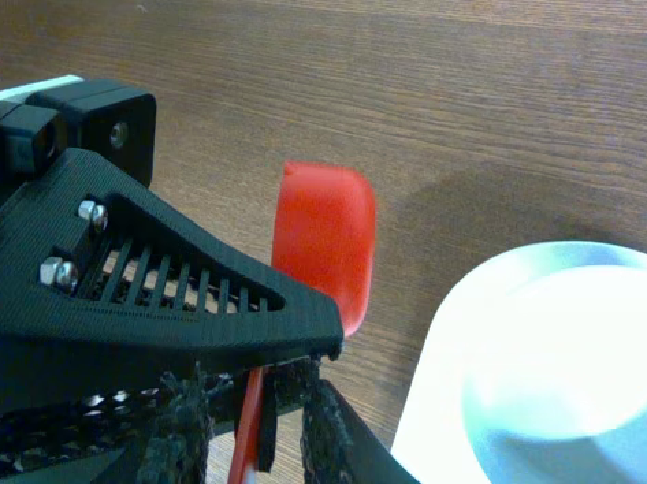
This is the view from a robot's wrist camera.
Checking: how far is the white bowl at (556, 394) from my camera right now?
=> Roughly 222 mm.
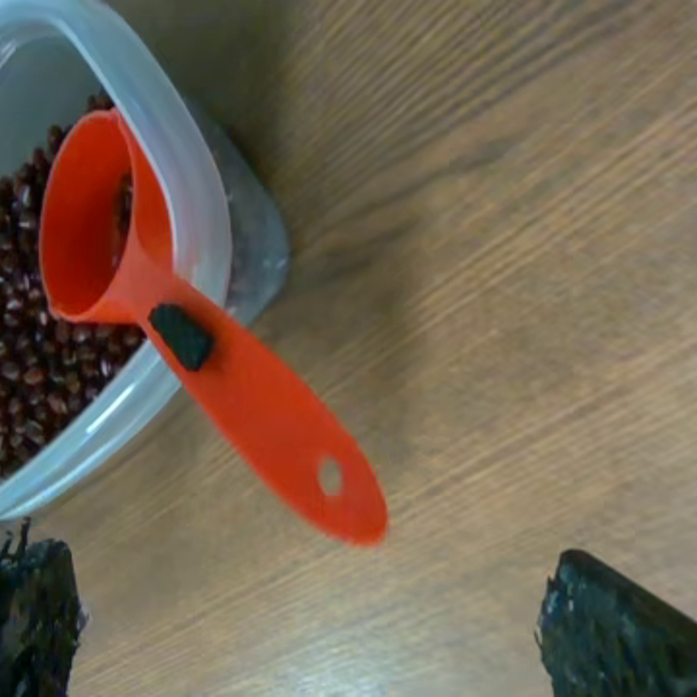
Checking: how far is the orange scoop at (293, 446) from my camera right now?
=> Roughly 121 mm.
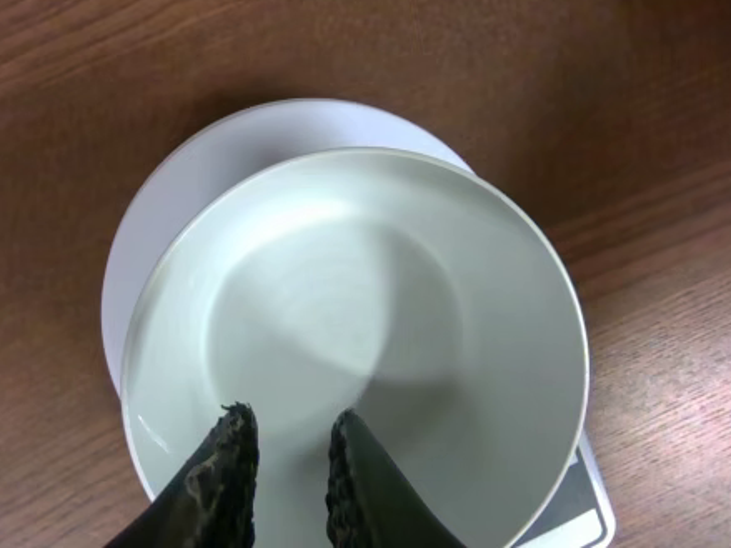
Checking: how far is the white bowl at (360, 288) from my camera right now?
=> Roughly 182 mm.
